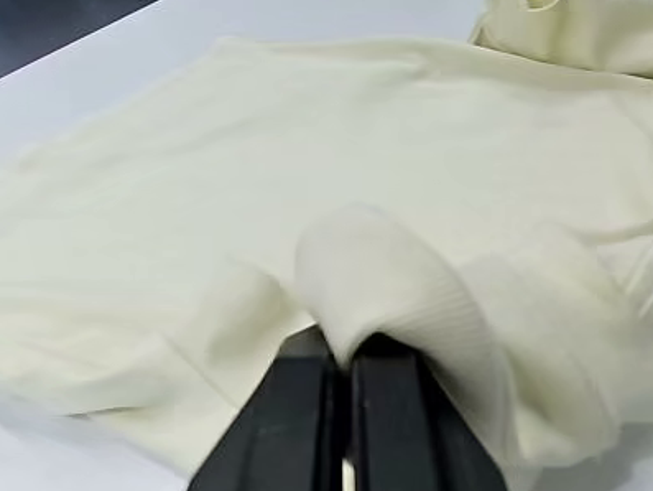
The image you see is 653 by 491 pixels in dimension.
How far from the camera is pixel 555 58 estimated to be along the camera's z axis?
29.6 centimetres

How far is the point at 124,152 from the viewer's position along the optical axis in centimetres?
35.5

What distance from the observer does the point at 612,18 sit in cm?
27.1

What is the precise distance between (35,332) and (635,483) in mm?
236

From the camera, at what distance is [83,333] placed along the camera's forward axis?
0.21 meters

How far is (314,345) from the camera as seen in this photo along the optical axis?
7.8cm

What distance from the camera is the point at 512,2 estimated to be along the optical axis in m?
0.30

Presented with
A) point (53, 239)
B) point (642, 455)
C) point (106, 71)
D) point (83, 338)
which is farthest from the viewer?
point (106, 71)

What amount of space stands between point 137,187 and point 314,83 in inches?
5.64

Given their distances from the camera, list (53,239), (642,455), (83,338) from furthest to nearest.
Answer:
(53,239) → (83,338) → (642,455)

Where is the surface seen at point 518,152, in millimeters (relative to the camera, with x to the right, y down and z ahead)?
(91, -44, 235)

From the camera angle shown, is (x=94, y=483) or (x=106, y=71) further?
(x=106, y=71)

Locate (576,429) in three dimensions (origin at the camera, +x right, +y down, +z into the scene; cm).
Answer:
(5.6, 4.1, 10.3)

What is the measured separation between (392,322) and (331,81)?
1.060 feet

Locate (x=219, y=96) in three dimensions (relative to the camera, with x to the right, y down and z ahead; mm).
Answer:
(-75, -105, 395)

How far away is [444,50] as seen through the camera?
34.2 cm

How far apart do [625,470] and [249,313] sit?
0.13 m

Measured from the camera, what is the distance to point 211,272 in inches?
9.20

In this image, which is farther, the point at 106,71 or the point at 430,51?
the point at 106,71

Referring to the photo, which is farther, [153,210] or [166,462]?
[153,210]

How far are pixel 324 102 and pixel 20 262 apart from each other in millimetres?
200

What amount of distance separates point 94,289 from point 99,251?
0.03m

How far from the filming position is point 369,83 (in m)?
0.35
